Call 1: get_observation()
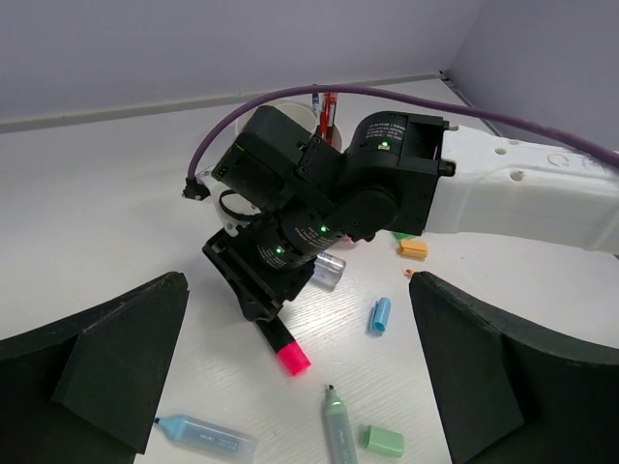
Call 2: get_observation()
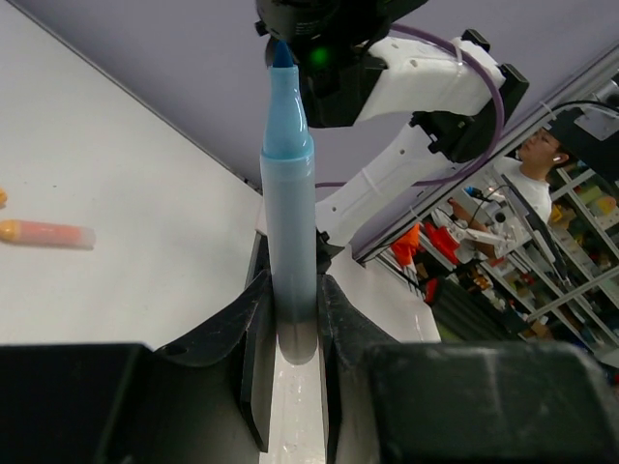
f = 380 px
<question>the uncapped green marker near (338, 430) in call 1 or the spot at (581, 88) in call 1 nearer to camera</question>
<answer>the uncapped green marker near (338, 430) in call 1</answer>
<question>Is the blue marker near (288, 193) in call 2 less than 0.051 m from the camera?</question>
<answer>nope</answer>
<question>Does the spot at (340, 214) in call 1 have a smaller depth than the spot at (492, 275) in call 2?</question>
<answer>yep</answer>
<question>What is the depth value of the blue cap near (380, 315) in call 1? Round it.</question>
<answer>0.47 m</answer>
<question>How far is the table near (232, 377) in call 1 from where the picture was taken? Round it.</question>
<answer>0.41 m</answer>
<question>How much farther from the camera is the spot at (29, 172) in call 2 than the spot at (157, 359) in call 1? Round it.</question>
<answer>0.31 m</answer>
